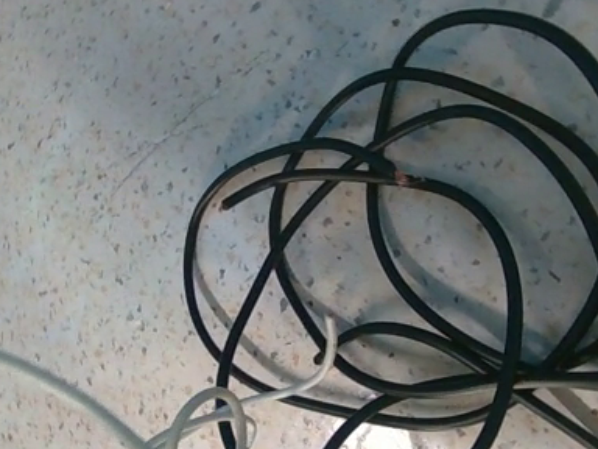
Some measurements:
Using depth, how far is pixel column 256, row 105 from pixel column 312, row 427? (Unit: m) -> 0.102 m
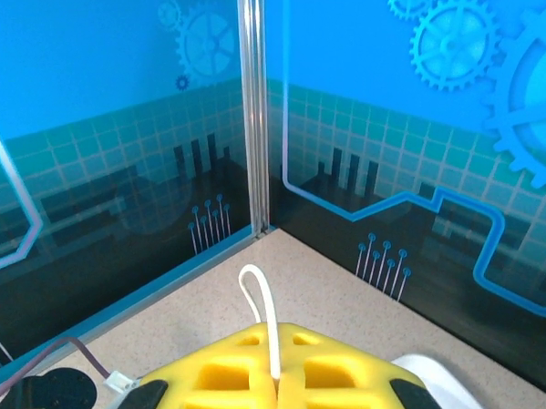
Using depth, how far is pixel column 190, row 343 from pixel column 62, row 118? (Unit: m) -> 0.466 m
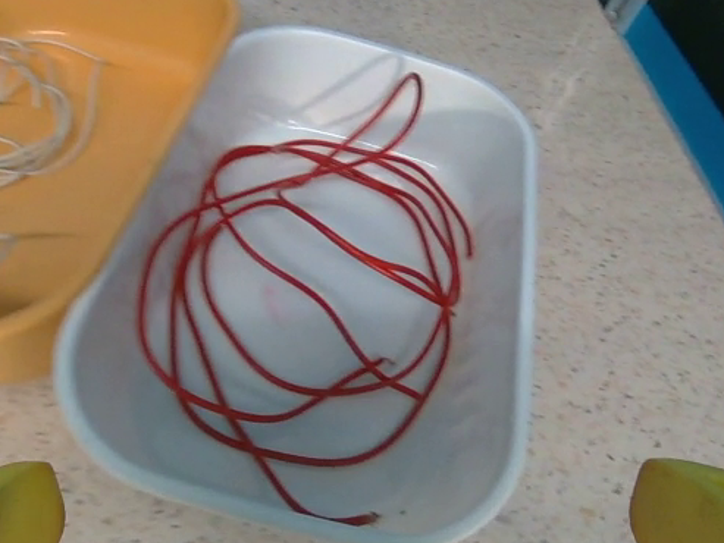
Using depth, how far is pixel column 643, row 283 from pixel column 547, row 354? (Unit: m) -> 0.088 m
